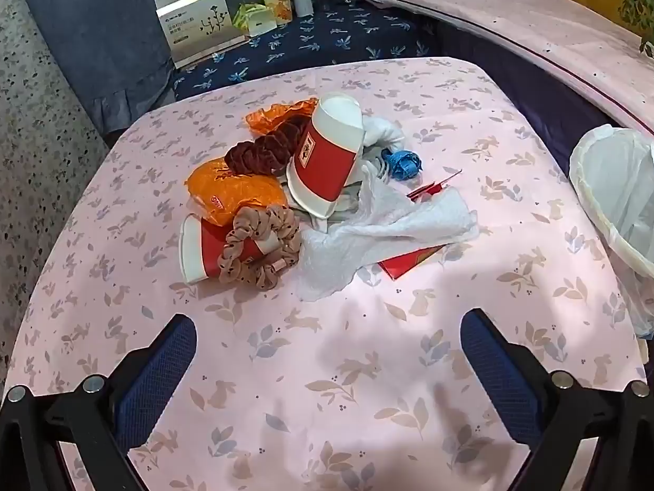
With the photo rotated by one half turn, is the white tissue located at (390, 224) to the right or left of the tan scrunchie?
left
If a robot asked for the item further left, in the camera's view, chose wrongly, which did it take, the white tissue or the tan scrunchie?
the white tissue
